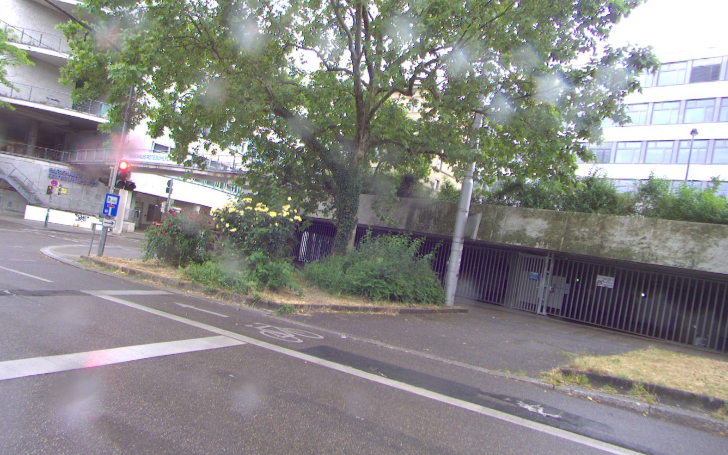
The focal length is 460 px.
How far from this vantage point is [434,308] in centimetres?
1376

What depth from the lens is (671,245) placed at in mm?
15797

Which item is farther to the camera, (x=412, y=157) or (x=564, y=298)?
(x=412, y=157)

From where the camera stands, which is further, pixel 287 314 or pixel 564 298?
pixel 564 298

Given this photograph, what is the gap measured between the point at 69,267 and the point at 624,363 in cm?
1315

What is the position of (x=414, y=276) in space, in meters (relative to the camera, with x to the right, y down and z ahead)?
(1.51, 1.44, 13.84)

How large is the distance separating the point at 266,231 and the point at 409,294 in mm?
4791

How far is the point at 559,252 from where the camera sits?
58.5 ft

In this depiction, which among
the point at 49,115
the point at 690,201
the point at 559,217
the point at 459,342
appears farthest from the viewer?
the point at 49,115

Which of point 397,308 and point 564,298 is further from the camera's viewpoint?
point 564,298

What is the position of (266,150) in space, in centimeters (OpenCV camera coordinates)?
(-429, -319, 1982)

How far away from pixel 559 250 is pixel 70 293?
52.8ft

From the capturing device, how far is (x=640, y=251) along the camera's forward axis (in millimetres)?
16247

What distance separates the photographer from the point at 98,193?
37.9m

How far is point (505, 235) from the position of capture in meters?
19.1

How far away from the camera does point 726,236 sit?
1505 cm

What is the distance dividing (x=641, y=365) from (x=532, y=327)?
557cm

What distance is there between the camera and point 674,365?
345 inches

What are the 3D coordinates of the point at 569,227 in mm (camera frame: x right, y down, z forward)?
(7820, 21, 17804)

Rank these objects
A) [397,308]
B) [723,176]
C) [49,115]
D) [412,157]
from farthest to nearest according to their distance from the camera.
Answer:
[723,176] > [49,115] > [412,157] > [397,308]

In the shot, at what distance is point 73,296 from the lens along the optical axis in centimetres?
784

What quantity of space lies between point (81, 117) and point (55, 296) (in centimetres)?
3471

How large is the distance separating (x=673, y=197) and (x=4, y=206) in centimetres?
4461
